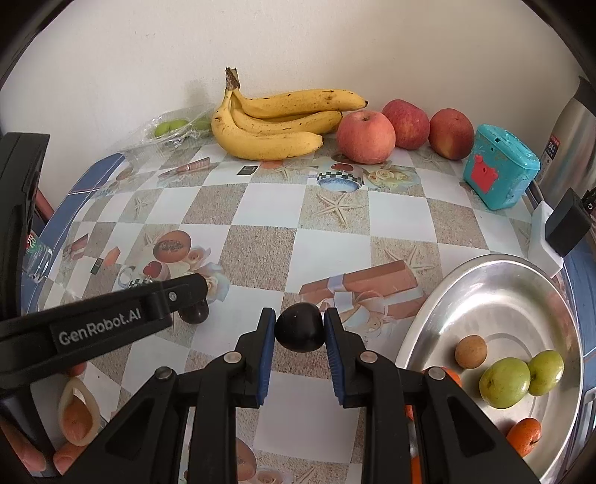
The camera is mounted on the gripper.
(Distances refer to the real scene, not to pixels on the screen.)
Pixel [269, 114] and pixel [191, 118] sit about 187 millimetres from each other.
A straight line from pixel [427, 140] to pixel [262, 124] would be 260 millimetres long.
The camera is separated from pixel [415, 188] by 226 millimetres.
